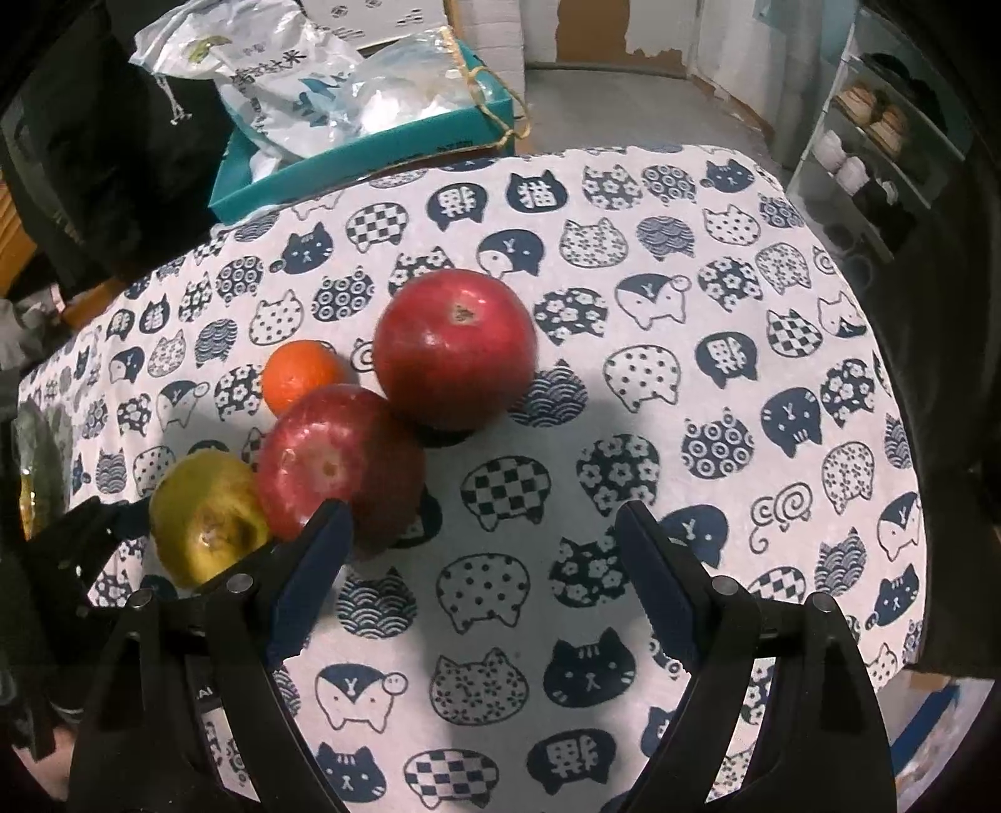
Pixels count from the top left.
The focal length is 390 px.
Side to side, the width of the dark red apple at pixel 453,345 is about 6.6 centimetres.
